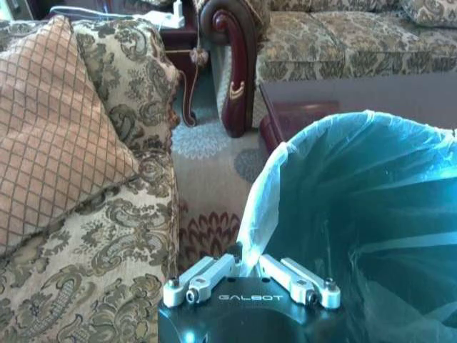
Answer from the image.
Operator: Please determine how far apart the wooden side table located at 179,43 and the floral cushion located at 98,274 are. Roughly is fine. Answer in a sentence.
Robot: In the real scene, the wooden side table located at 179,43 and the floral cushion located at 98,274 are separated by 40 inches, point to point.
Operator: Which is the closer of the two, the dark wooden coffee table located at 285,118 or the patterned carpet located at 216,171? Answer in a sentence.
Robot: Comparing the dark wooden coffee table located at 285,118 and the patterned carpet located at 216,171, the smaller distance from the camera belongs to the dark wooden coffee table.
